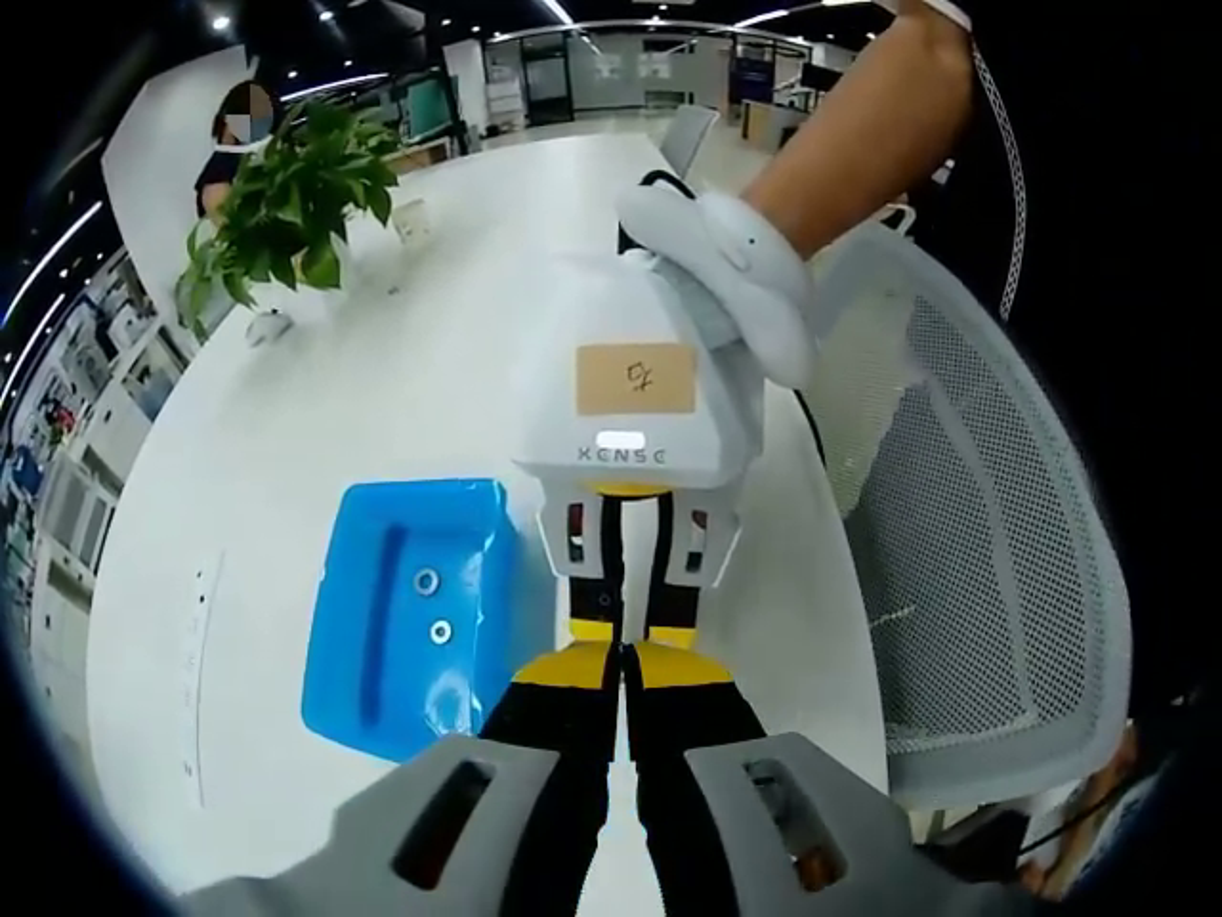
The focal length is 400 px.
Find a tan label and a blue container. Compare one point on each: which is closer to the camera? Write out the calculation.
Tan label: at (621, 377), depth ≈ 8.6 cm
Blue container: at (413, 660), depth ≈ 21.3 cm
Compare the depths: 8.6 < 21.3
Answer: tan label
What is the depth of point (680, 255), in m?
0.081
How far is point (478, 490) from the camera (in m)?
0.228
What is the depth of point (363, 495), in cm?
23.3
